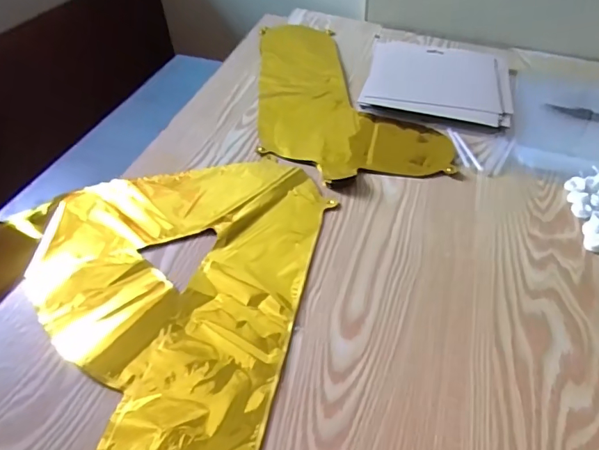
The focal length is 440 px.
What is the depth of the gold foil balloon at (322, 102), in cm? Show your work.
Endpoints: (257, 148), (455, 149)
Real size: about 28.9 cm
Size in pixels = sqrt((455 - 257)^2 + (149 - 148)^2) = 198 px
Distance from the camera = focal length * real size / size in pixels = 440 * 28.9 / 198 = 64.2 cm
